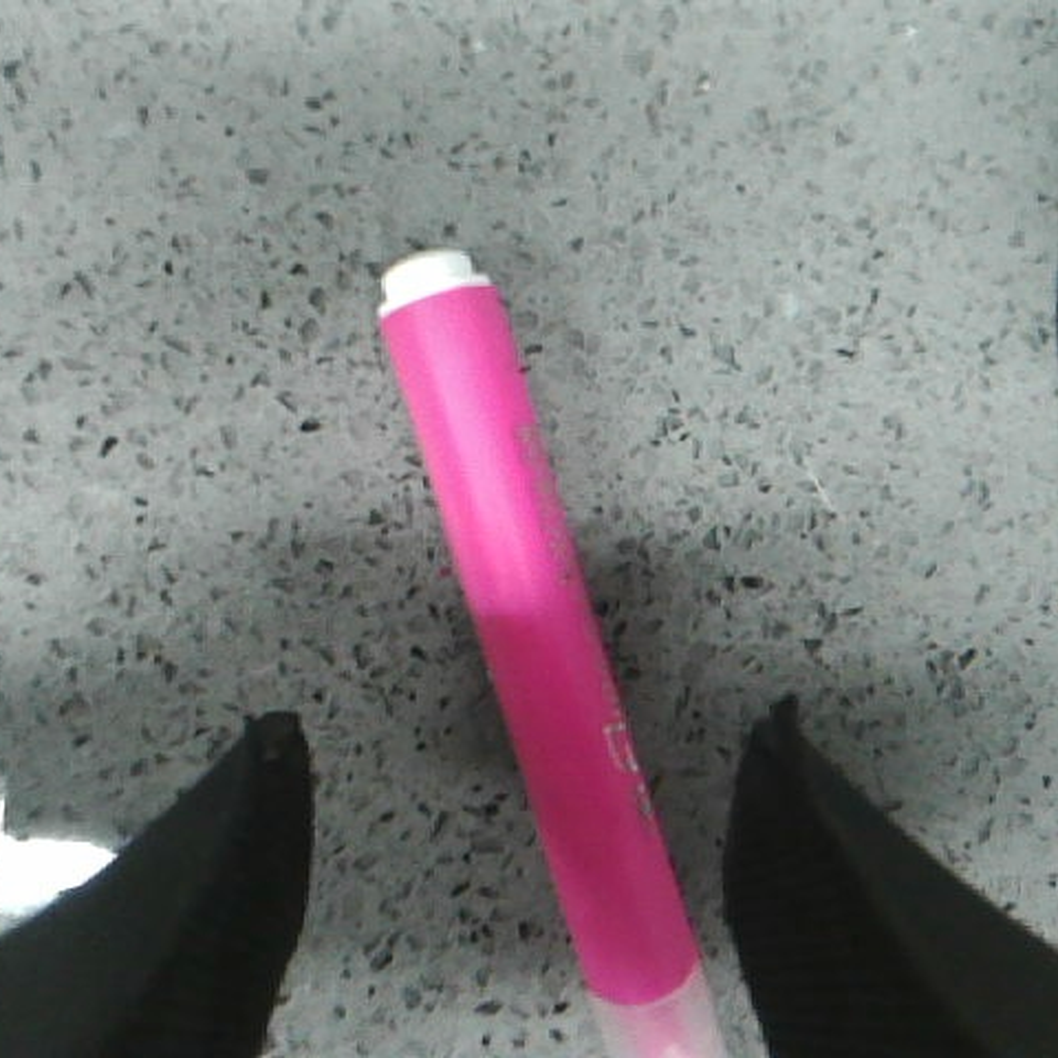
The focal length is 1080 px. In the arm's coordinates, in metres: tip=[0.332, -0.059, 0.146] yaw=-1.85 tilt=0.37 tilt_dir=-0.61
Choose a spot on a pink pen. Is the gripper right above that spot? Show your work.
Pink pen: at (545, 662)
Going straight down, the gripper lands at: (503, 742)
Offset right in the image ≈ 0.004 m
Offset up in the image ≈ 0.011 m
Image right, in the arm's axes = (cos(yaw), sin(yaw)) = (cos(-1.85), sin(-1.85)) = (-0.276, -0.961)
Image up, in the arm's axes = (-sin(yaw), cos(yaw)) = (0.961, -0.276)
Move = offset right × image right + offset up × image up = 0.004 × (-0.276, -0.961) + 0.011 × (0.961, -0.276) = (0.009, -0.007) m
New position = tip + move = (0.332, -0.059) + (0.009, -0.007) = (0.341, -0.066) m
Length of the move = √(0.009² + (-0.007)²) = 0.011 m
Lined up (within 0.02 m)? 0.011 < 0.02, so yes
